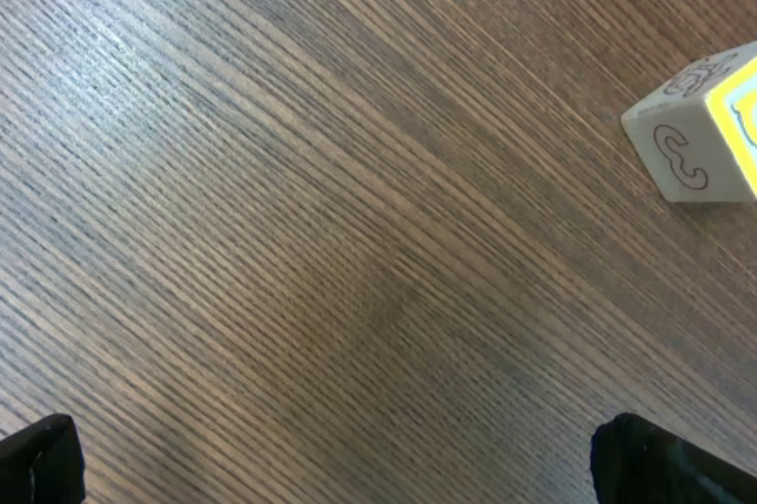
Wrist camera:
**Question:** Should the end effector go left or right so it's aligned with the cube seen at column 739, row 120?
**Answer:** Right.

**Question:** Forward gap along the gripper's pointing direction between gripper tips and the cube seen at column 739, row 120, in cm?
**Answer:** 5.5 cm.

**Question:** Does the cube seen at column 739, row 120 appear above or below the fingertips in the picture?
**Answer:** Above.

